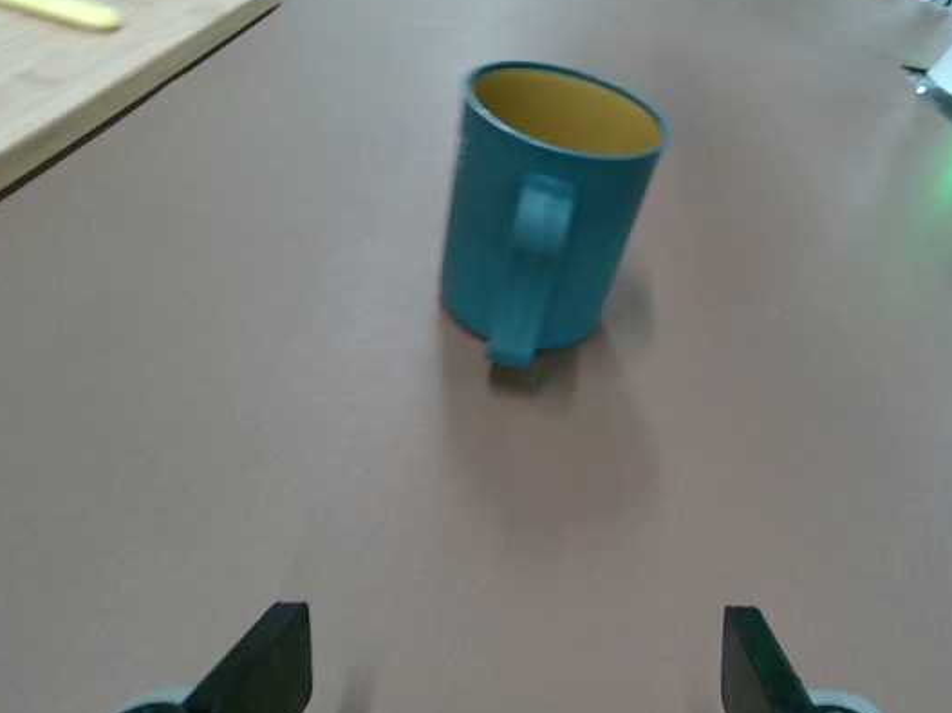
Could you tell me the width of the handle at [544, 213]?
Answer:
1.6 cm
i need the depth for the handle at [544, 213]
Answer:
23.3 cm
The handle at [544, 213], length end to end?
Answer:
7.1 cm
